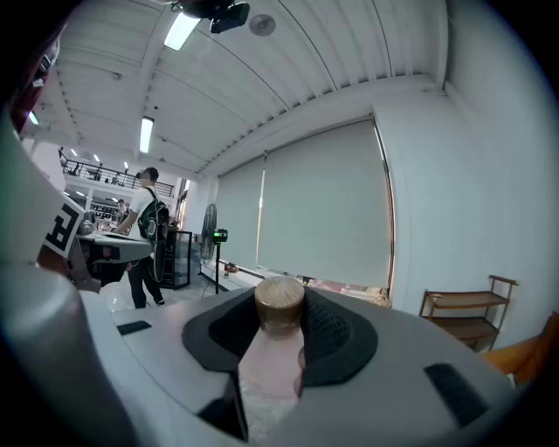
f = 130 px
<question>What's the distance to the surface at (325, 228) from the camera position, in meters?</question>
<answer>That's 1.47 m.</answer>
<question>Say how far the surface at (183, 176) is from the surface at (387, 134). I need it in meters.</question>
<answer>Just about 4.72 m.</answer>
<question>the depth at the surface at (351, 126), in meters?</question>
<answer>Approximately 1.39 m.</answer>
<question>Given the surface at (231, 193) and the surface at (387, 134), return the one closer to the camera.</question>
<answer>Should be the surface at (387, 134).</answer>
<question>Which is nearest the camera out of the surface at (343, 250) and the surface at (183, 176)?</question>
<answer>The surface at (343, 250), it seems.</answer>
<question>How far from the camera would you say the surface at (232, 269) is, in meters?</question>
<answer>It's 2.24 m away.</answer>
